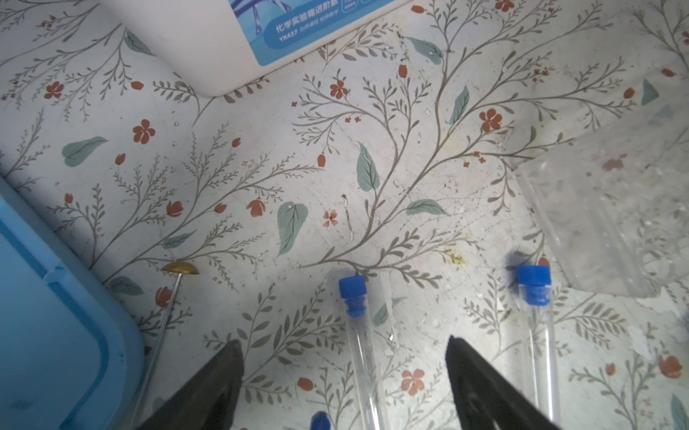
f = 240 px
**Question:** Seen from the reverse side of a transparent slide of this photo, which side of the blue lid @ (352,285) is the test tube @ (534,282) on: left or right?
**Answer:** left

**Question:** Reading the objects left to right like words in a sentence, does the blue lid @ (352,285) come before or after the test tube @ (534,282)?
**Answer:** before

